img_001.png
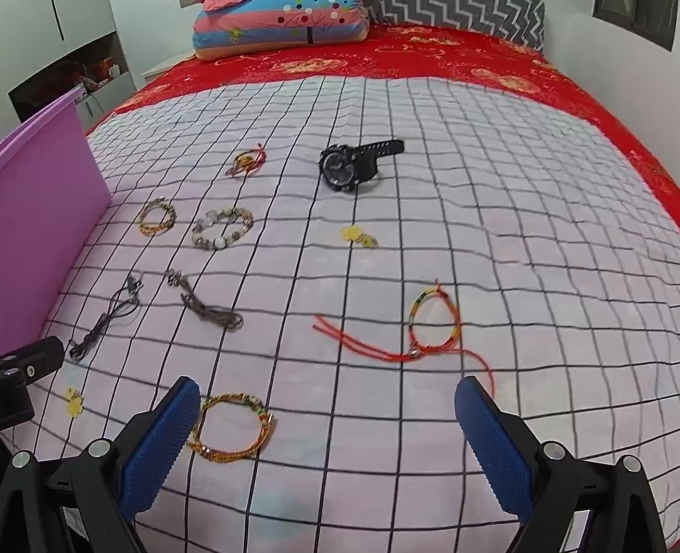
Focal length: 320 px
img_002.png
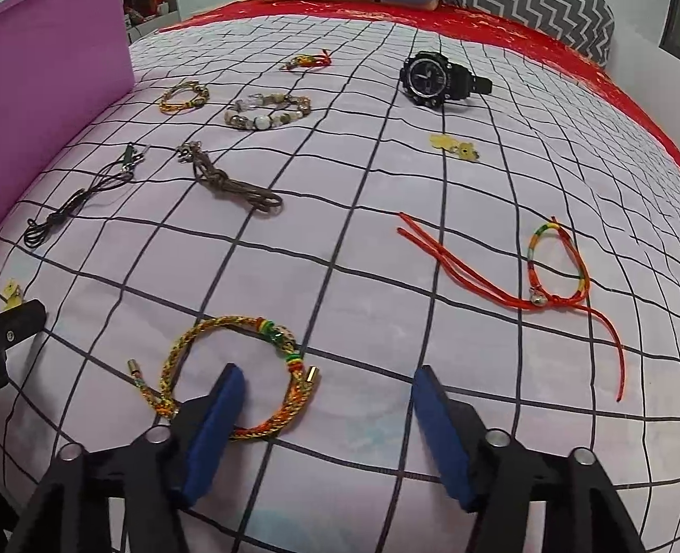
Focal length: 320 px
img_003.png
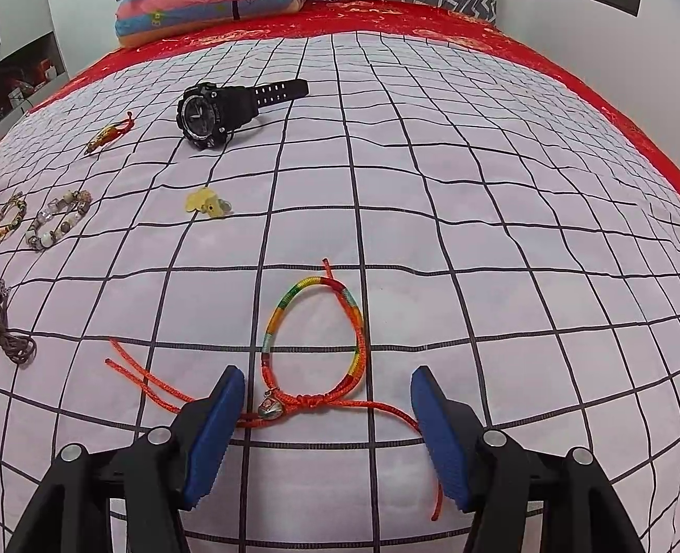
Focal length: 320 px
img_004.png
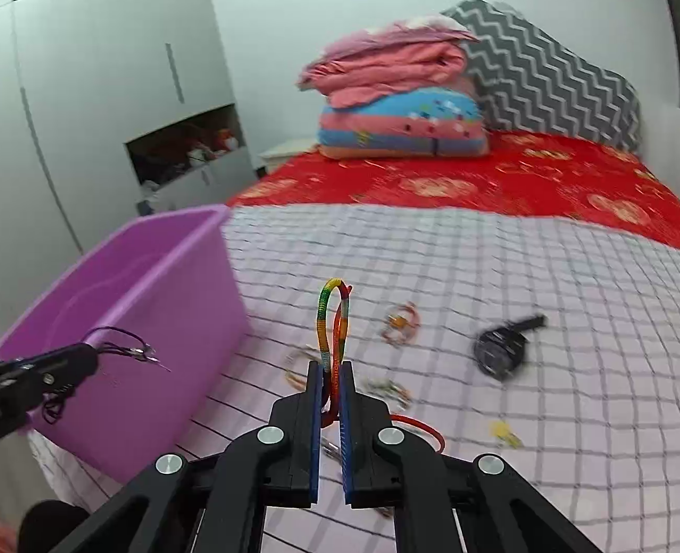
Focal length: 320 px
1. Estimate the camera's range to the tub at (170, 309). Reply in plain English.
Around 29.4 centimetres.
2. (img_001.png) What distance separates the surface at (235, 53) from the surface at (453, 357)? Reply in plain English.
~123.7 centimetres
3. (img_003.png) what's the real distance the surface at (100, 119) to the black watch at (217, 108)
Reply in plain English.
About 25.6 centimetres.
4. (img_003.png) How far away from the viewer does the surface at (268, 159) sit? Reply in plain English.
Approximately 20.2 centimetres.
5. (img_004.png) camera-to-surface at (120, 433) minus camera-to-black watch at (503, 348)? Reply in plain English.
Approximately -8.7 centimetres.
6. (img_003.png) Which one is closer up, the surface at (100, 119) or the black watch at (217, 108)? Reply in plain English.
The nearer one is the black watch at (217, 108).
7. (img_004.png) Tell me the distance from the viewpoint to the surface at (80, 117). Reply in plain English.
I'd estimate 110.1 centimetres.
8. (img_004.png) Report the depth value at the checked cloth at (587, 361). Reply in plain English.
It's roughly 31.1 centimetres from the lens.
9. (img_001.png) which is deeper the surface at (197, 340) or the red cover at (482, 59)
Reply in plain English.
My answer is the red cover at (482, 59).
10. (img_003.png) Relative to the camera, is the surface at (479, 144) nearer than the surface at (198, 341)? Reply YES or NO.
NO
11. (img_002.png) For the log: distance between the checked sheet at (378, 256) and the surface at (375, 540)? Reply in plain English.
It's about 11.6 centimetres.
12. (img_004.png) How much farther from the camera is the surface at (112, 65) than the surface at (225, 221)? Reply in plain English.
Approximately 80.6 centimetres.
